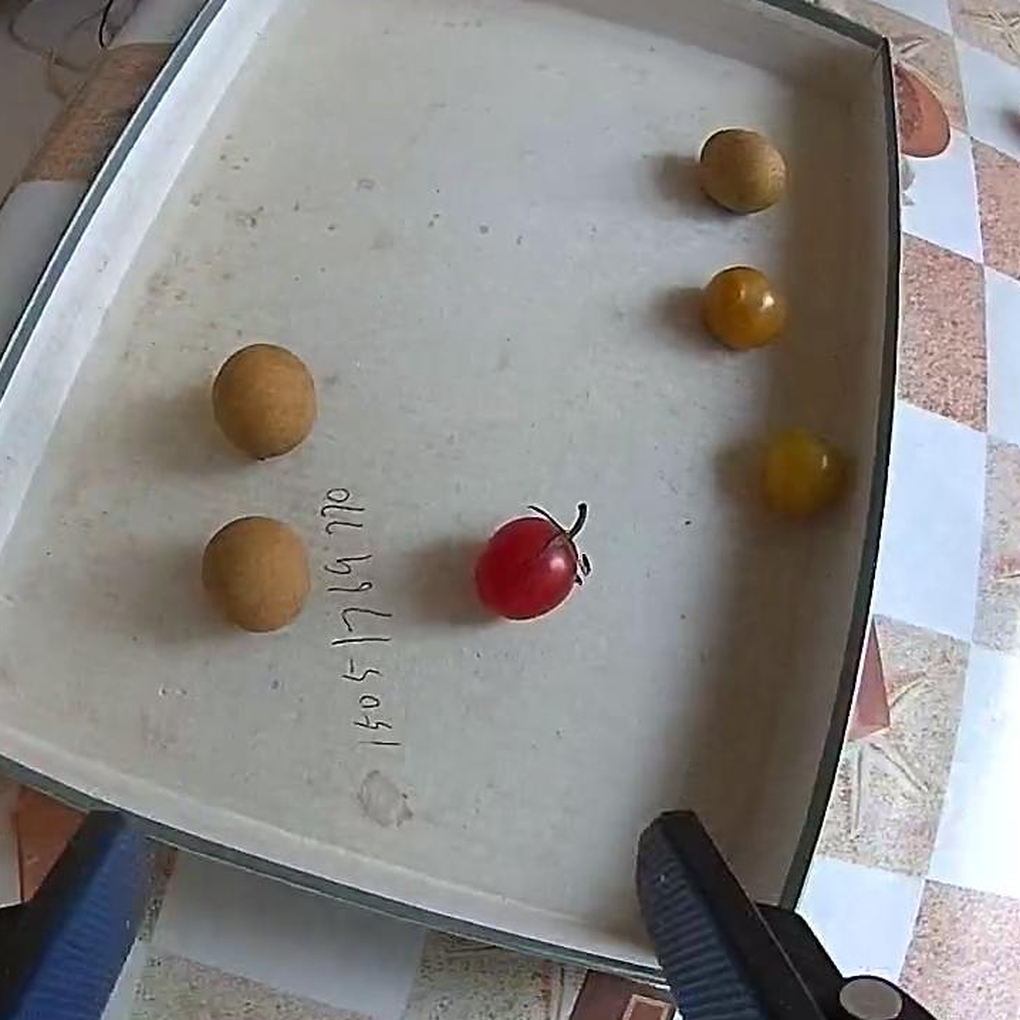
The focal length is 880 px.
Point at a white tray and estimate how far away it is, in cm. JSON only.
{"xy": [409, 159], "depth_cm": 24.0}
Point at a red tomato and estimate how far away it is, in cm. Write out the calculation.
Location: (527, 570)
Endpoints: (474, 563), (585, 561)
Apparent size = √((585 − 474)² + (563 − 561)²) = 111 px
Physical size ≈ 2.5 cm
Distance from the camera = focal length × physical size / apparent size = 880 × 2.5 / 111 = 19.8 cm
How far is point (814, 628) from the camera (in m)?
0.198
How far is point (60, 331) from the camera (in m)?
0.213
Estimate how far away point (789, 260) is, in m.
0.230
